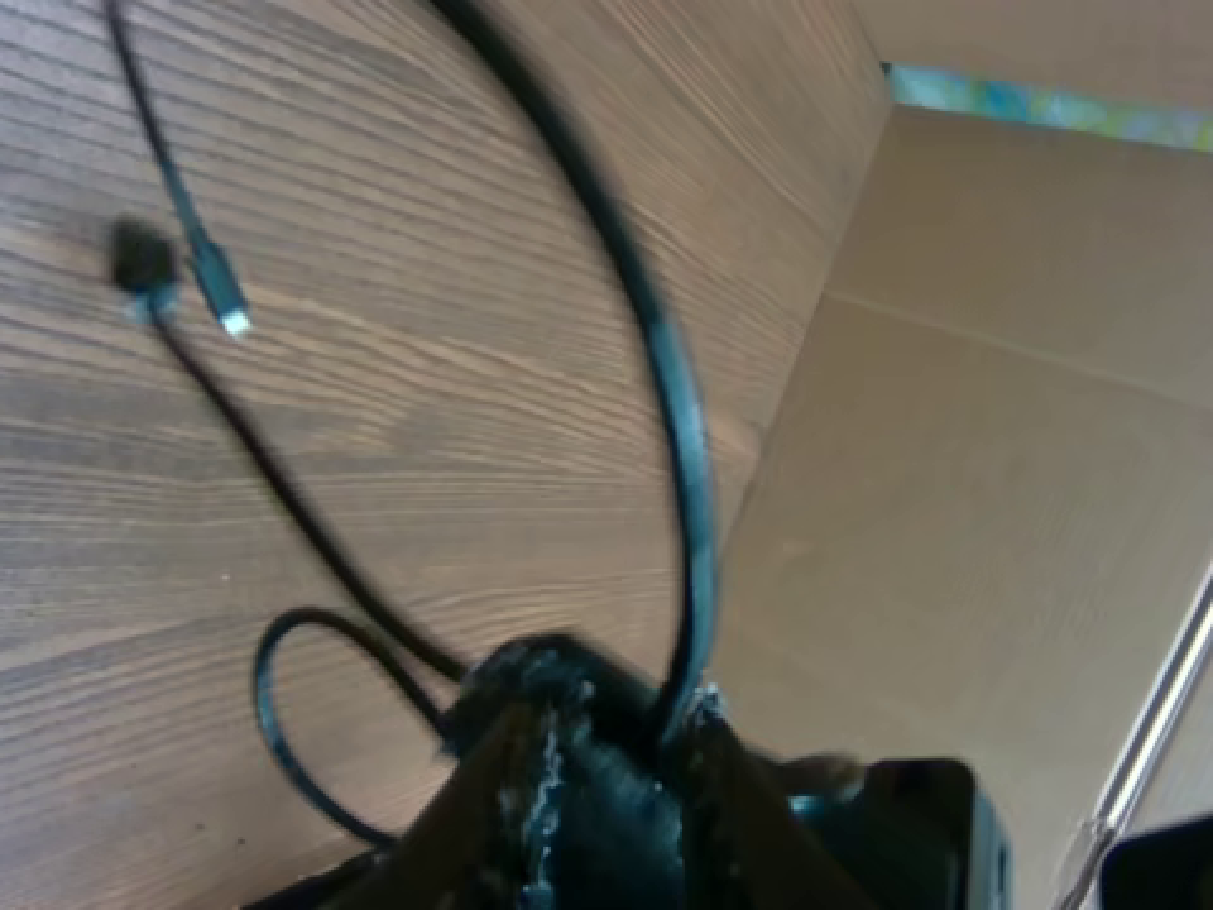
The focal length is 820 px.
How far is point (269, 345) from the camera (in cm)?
37.5
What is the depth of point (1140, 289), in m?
0.75
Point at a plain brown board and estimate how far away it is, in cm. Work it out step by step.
Location: (1140, 261)
Endpoints: (1067, 363), (1132, 145)
Size in the image = √((1132 − 1067)² + (363 − 145)²) = 227 px
True size ≈ 21.0 cm
Depth = focal length × true size ÷ size in the image = 820 × 21.0 ÷ 227 = 75.9 cm
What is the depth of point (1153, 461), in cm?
74.2
